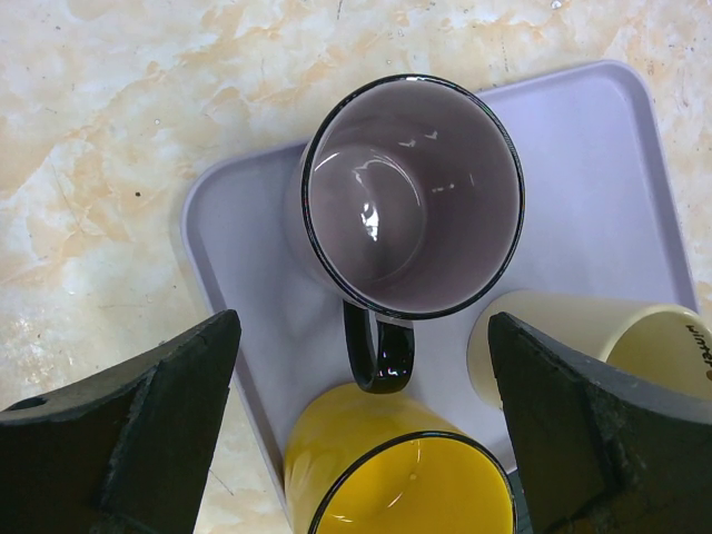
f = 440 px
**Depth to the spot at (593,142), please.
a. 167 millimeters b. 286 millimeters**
b. 286 millimeters

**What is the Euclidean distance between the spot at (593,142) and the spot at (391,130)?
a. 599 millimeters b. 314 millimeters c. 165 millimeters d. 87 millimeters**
c. 165 millimeters

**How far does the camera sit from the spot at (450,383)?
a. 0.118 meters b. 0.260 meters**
b. 0.260 meters

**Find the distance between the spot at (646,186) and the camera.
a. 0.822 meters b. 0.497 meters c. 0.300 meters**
c. 0.300 meters

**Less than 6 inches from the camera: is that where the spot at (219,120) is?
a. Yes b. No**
b. No

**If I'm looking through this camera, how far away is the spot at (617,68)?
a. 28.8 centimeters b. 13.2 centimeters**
a. 28.8 centimeters

